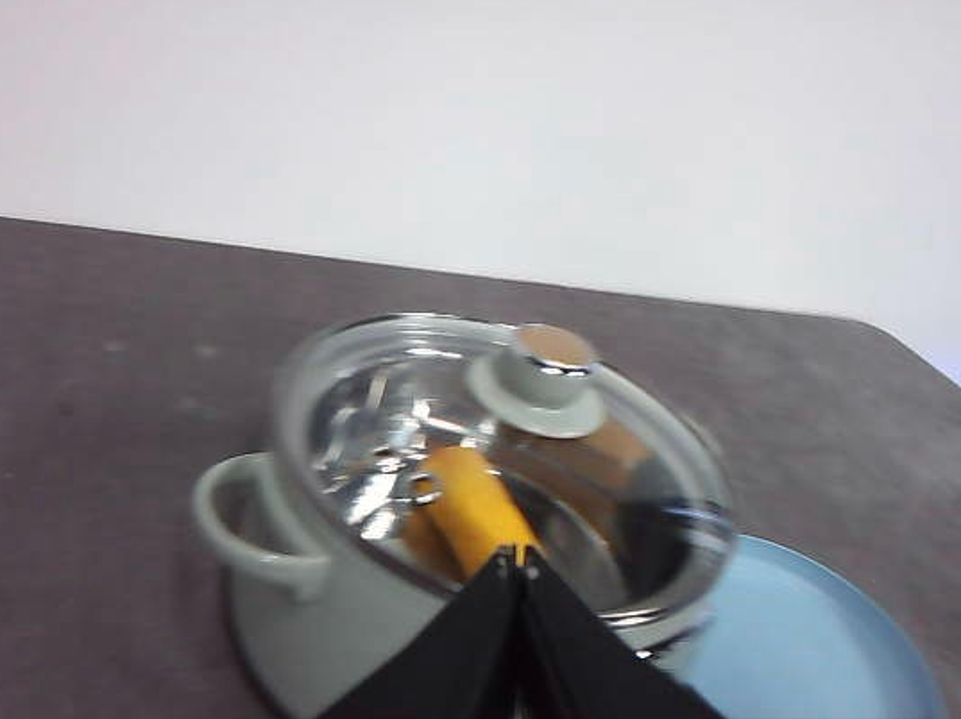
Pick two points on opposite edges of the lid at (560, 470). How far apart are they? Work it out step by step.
Actual span ≈ 23.9 cm
Edge pixels: (273, 418), (729, 501)
Apparent span = √((729 − 273)² + (501 − 418)²) = 463 px
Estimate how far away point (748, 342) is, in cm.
99.0
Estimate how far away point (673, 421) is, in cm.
49.1
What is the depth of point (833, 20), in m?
0.886
